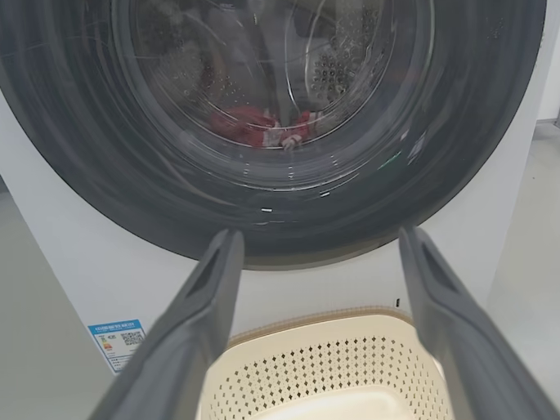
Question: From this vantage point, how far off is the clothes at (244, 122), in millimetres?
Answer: It's 461 millimetres away.

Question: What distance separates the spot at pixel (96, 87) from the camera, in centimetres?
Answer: Its depth is about 34 centimetres.

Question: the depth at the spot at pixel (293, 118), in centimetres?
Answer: 46 centimetres, roughly.

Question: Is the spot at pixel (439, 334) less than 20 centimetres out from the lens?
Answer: yes

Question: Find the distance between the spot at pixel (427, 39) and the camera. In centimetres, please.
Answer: Roughly 35 centimetres.

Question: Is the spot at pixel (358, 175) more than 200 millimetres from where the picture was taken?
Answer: yes

